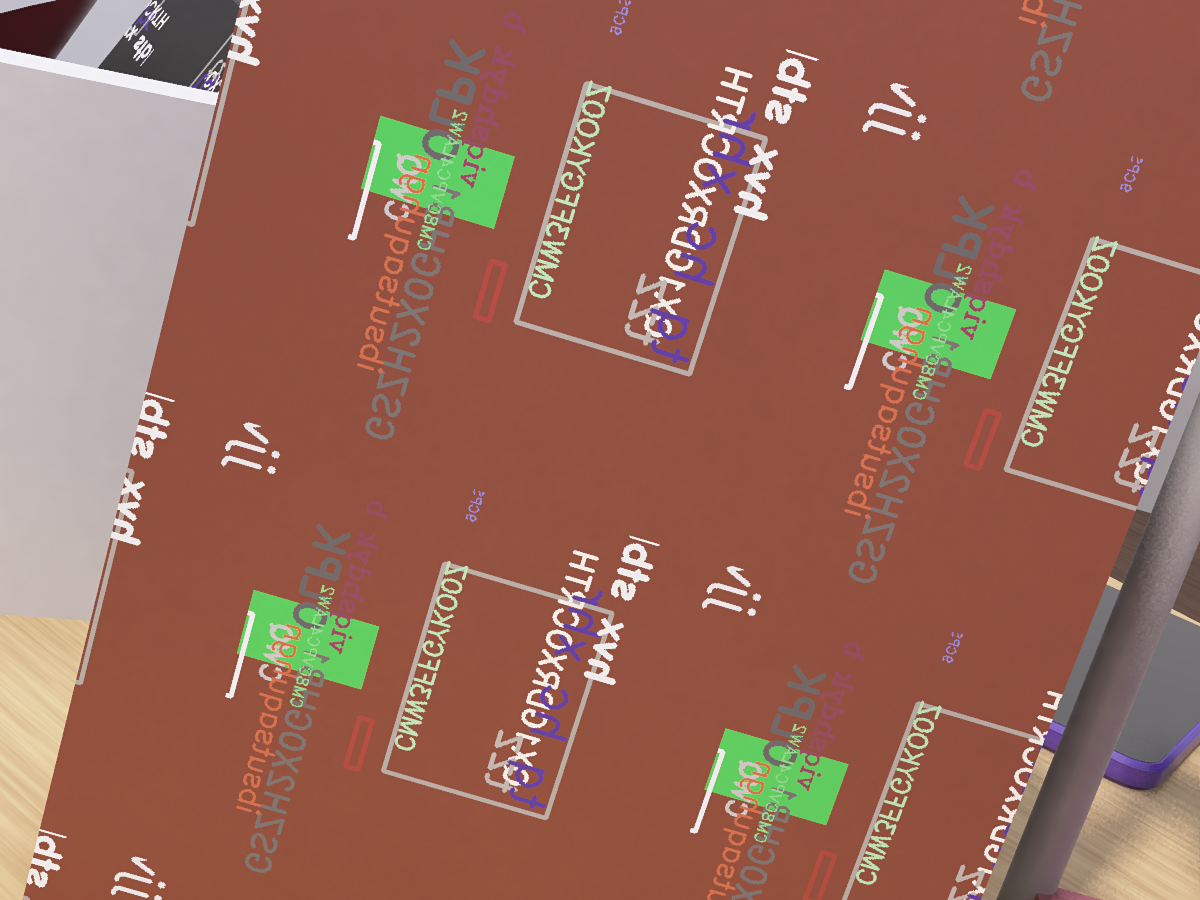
**Question:** The spot at pixel (1066, 747) or the spot at pixel (527, 631): which one is farther away from the camera?
**Answer:** the spot at pixel (1066, 747)

**Question:** quick q: the spot at pixel (399, 274) farther from cam than the spot at pixel (1173, 441)? True or false?
**Answer:** false

**Question:** How far is the spot at pixel (911, 478) from where the picture was taken?
**Answer:** 0.328 m

**Question:** Let me know the depth of the spot at pixel (588, 253).
**Answer:** 0.319 m

